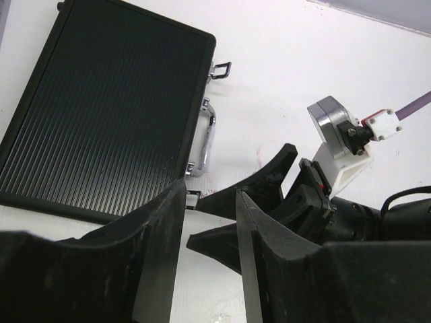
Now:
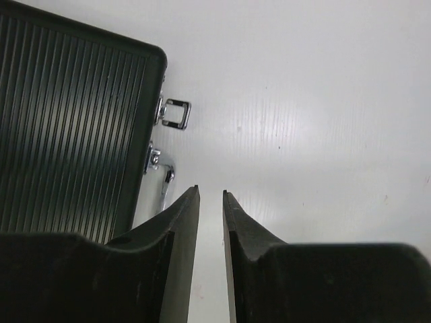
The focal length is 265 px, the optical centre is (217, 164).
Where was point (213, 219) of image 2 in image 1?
[242, 159]
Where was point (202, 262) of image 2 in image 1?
hidden
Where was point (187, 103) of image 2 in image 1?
[229, 63]
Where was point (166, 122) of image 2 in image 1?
[215, 76]
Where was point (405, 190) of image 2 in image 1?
[382, 157]
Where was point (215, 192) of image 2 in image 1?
[242, 140]
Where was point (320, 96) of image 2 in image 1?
[306, 86]
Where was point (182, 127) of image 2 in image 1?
[225, 75]
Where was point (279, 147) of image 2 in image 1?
[284, 115]
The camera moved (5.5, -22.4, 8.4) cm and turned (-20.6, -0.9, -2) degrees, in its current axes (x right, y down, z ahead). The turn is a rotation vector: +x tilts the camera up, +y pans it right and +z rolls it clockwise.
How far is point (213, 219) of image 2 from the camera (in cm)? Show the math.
Match in image 1: (242, 159)
Lens distortion: small
Corrected for the turn = (242, 159) rotated by (20.6, 0.9, 2) degrees = (250, 60)
Shift in y = 60 - 219 = -159 px
Pixels from centre = 60 - 164 = -104 px
Depth = (focal length × move down - pixels from centre × move ahead) / shift = (265 × (-22.4) - (-104) × 8.4) / (-159) = (-5936 - (-873.6)) / (-159) = -5062.4 / (-159) = 31.8 cm
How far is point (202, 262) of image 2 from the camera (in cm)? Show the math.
Match in image 1: hidden, so can't triangulate
Depth ≈ 32.2 cm
